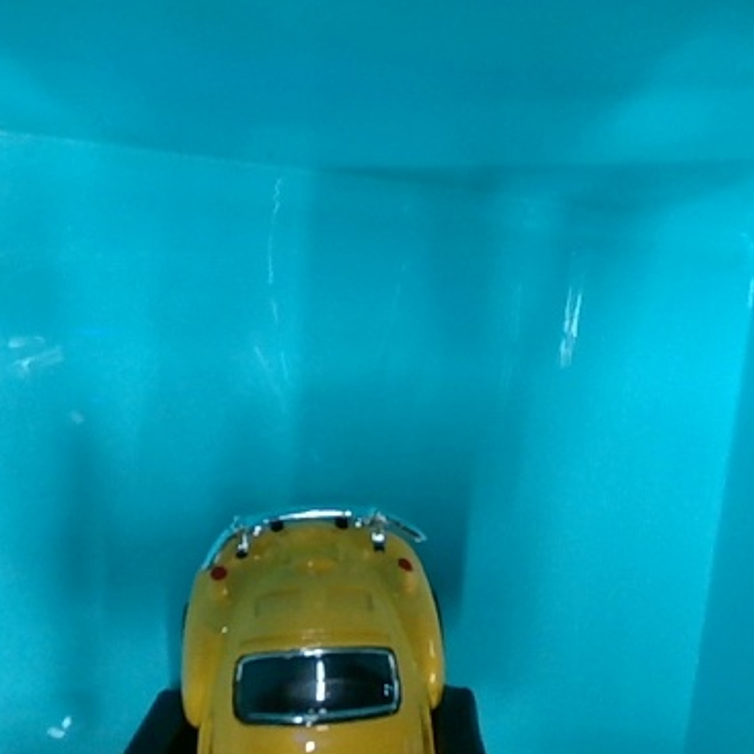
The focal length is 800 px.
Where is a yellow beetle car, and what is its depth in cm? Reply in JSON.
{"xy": [311, 646], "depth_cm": 12.6}
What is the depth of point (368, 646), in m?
0.127
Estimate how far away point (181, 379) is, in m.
0.150
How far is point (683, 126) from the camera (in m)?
0.113
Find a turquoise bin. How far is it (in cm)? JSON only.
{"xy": [586, 251], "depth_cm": 16.7}
